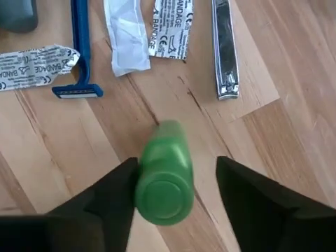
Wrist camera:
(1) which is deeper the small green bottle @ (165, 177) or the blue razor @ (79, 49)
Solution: blue razor
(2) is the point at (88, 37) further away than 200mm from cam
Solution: no
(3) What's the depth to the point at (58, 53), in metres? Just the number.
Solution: 0.159
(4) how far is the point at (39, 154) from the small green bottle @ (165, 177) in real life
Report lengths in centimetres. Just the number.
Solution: 14.6
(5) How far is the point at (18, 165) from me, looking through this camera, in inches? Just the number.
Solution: 7.3
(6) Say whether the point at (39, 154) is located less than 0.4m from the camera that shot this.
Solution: yes
